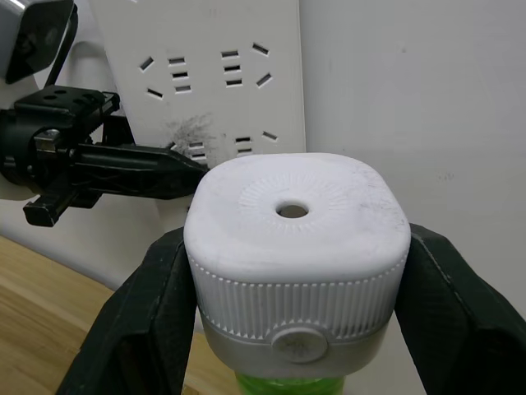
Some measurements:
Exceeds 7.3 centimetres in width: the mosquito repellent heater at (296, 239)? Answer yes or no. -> no
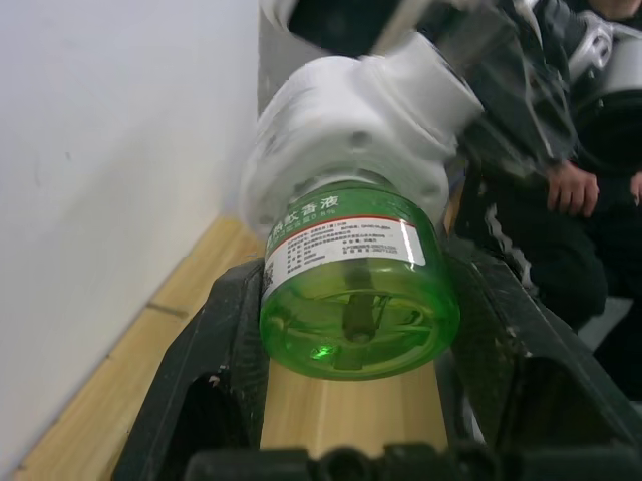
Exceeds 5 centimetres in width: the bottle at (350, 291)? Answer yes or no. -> no
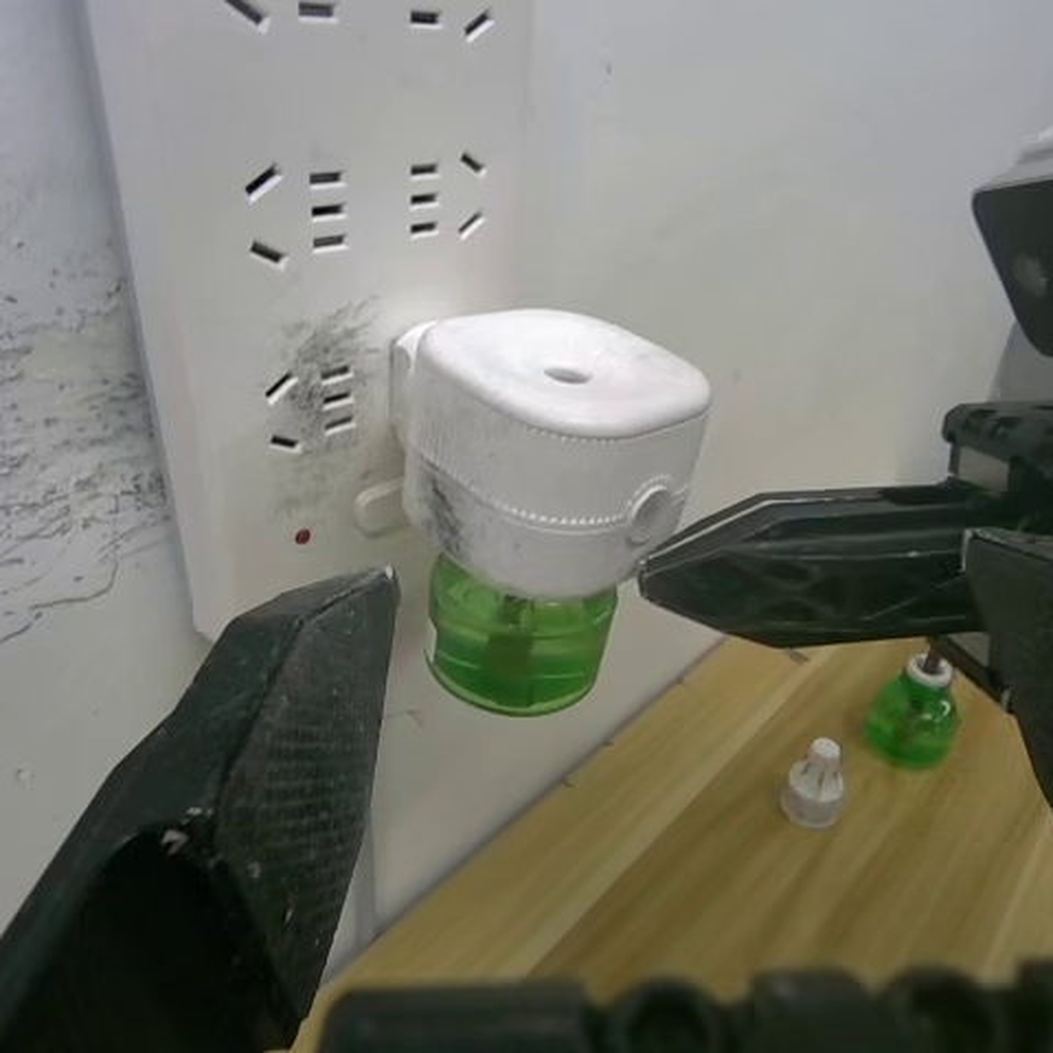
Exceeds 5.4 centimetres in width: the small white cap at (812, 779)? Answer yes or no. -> no
